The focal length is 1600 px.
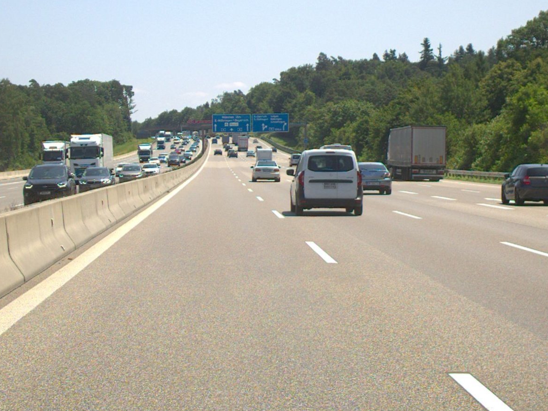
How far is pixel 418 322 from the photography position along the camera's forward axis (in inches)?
583

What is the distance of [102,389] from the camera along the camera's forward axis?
33.8ft

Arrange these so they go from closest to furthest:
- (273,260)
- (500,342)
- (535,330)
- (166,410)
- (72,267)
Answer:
(166,410) < (500,342) < (535,330) < (72,267) < (273,260)

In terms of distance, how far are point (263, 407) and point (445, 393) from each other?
1346 millimetres

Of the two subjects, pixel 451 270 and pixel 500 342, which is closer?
pixel 500 342

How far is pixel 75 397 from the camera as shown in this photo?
400 inches

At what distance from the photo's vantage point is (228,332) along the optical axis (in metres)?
13.8

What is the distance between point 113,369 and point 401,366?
6.81 ft

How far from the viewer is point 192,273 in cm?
2063

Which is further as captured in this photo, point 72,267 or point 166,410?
point 72,267

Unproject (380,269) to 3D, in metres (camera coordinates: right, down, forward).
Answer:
(1.45, 0.86, 21.70)

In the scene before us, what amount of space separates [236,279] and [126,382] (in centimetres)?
902

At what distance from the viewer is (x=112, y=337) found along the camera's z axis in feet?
43.5

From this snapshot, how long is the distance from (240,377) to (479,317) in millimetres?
4816

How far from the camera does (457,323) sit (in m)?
14.7

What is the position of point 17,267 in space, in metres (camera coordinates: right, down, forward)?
(-2.87, 0.69, 17.80)

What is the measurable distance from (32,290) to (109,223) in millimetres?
13111

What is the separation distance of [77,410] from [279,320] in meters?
5.56

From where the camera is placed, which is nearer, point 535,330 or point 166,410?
point 166,410

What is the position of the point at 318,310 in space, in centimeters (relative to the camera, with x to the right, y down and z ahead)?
(43, 102, 1570)

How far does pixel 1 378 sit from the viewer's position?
424 inches

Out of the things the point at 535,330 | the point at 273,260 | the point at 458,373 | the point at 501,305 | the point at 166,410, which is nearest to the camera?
the point at 166,410

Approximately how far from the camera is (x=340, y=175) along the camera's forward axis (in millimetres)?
41460
